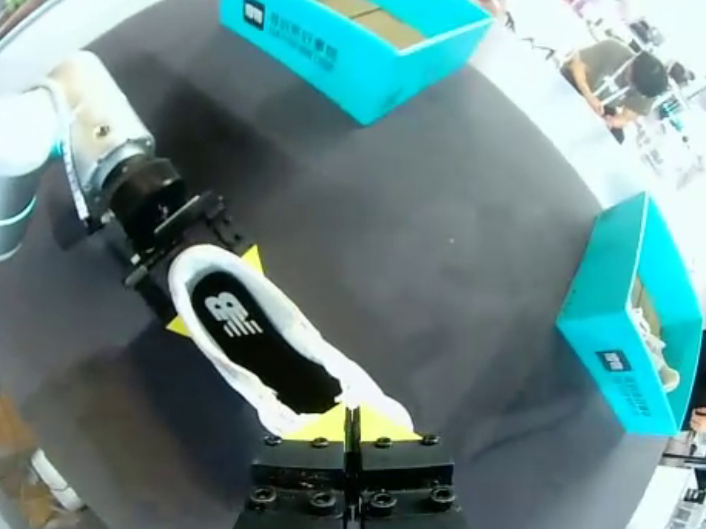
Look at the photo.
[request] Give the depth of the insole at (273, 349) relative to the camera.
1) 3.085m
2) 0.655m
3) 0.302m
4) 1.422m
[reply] 3)
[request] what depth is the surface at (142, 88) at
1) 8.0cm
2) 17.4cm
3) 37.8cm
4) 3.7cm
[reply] 3)
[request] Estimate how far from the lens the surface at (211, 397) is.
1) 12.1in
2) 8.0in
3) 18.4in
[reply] 1)
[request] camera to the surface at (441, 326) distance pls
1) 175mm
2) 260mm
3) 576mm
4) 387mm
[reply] 4)
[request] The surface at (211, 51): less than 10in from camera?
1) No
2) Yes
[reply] 1)
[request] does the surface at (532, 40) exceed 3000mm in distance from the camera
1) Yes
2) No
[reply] 2)
